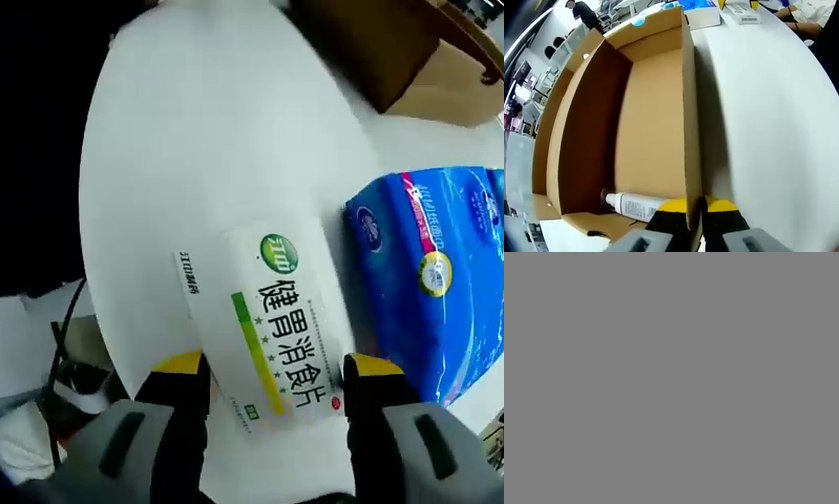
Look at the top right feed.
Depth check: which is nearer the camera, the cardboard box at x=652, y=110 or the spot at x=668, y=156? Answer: spot at x=668, y=156
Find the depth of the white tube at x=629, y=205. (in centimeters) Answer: 13.2
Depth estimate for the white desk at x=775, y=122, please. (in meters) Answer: 0.135
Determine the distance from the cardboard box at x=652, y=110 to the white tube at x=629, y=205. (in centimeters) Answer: 13.3
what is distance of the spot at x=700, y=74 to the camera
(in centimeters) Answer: 20.2
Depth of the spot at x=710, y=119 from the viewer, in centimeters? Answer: 16.9
